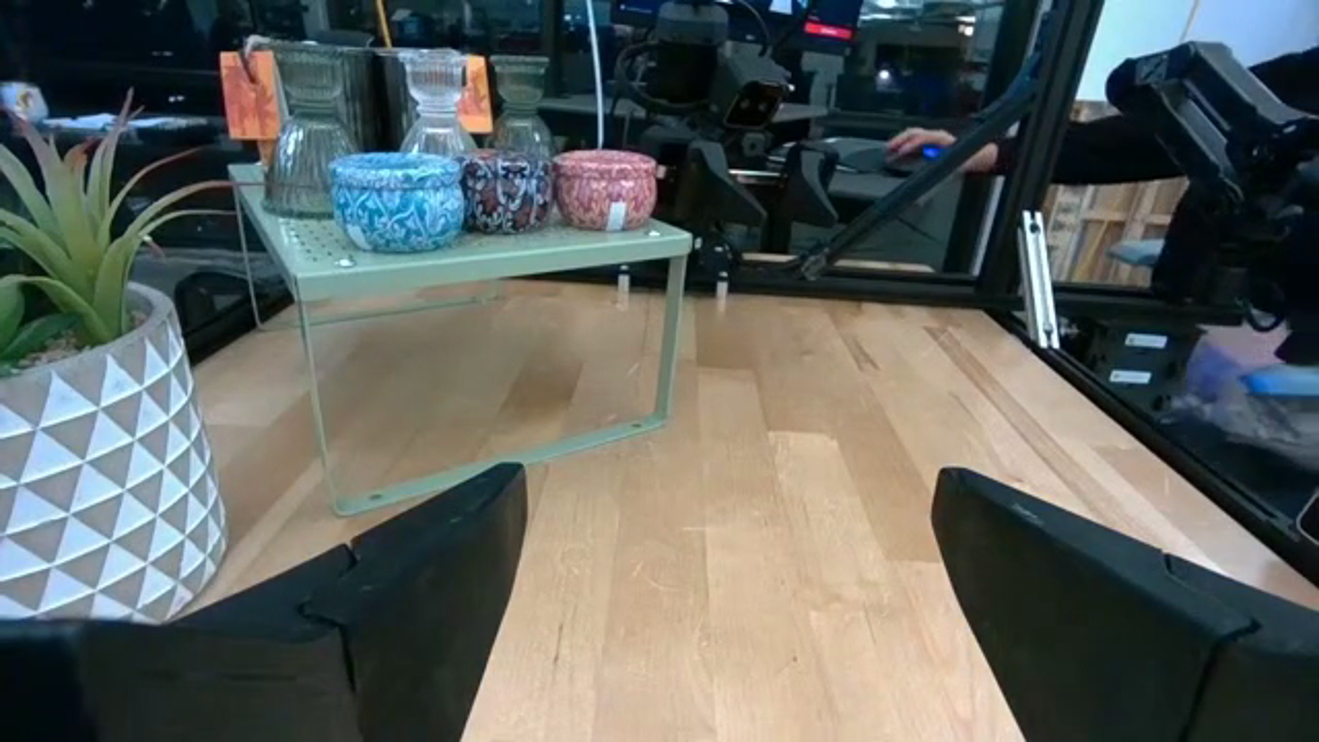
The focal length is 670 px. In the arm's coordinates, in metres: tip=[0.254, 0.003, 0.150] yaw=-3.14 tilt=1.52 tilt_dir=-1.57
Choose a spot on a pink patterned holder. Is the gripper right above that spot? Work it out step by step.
Pink patterned holder: pixel (602, 176)
Going straight down, the gripper lands: below the picture
Error right in the picture ≈ -0.049 m
Error up in the picture ≈ 0.299 m
Picture right, in the arm's axes = (cos(yaw), sin(yaw)) = (cos(-3.14), sin(-3.14)) = (-1.000, -0.002)
Picture up, in the arm's axes = (-sin(yaw), cos(yaw)) = (0.002, -1.000)
Move = error right * picture right + error up * picture up = -0.049 * (-1.000, -0.002) + 0.299 * (0.002, -1.000) = (0.050, -0.299) m
Goal = tip + move = (0.254, 0.003) + (0.050, -0.299) = (0.304, -0.296) m
Length of the move = sqrt(0.050^2 + (-0.299)^2) = 0.303 m
Lined up (within 0.02 m)? 0.303 >= 0.02, so no
